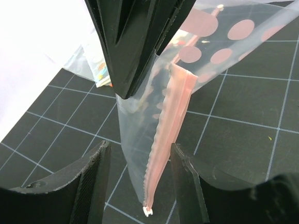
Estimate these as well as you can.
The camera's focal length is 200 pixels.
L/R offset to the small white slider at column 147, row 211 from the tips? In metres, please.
right: 0.007
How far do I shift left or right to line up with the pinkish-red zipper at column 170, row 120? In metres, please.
right: 0.021
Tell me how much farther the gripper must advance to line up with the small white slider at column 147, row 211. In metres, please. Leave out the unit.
0.011
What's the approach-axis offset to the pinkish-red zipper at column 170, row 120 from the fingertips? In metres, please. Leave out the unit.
0.010
